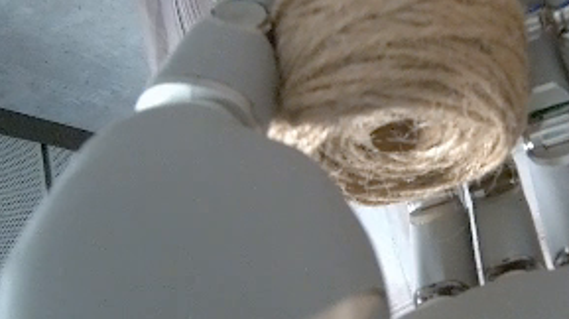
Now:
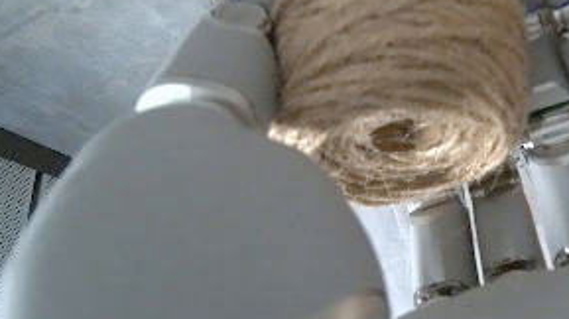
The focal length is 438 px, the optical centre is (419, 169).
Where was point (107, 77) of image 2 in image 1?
[7, 6]
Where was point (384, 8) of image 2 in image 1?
moved
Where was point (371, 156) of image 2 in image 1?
moved
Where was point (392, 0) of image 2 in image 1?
moved
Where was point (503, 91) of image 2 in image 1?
moved
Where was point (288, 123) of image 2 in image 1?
moved
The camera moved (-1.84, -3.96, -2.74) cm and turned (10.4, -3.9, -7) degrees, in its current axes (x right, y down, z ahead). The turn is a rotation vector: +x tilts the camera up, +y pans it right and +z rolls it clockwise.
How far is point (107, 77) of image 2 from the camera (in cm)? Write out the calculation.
In image 1: (7, 6)
Lens distortion: small, but non-square pixels can throw off triangulation
Depth by eye ≈ 112.8 cm
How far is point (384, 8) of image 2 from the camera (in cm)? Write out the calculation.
In image 1: it moved, so can't triangulate
Depth by eye ≈ 8.4 cm
